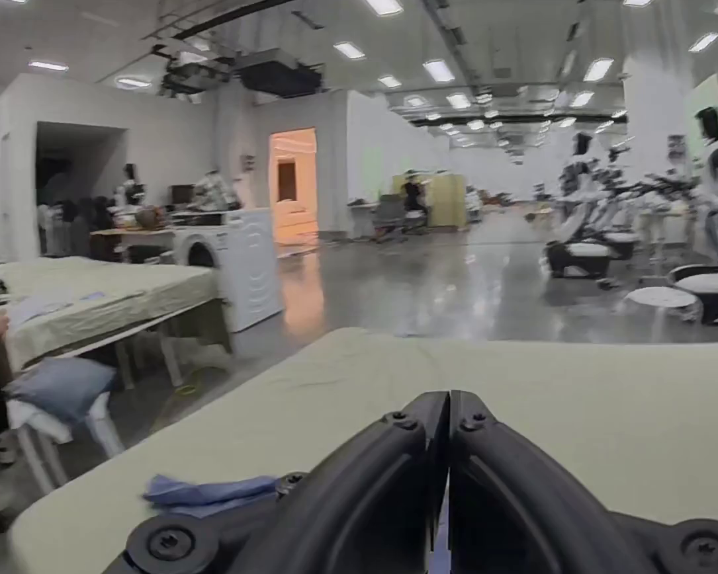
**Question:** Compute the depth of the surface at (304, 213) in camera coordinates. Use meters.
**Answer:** 8.1 metres

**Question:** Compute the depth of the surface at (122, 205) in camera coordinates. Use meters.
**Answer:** 4.8 metres

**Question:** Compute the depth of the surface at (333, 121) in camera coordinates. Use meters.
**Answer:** 7.2 metres

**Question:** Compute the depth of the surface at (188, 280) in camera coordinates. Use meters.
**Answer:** 1.7 metres

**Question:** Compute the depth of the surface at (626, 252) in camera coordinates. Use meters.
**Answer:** 4.1 metres

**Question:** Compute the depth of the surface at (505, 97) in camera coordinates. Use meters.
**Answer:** 7.5 metres

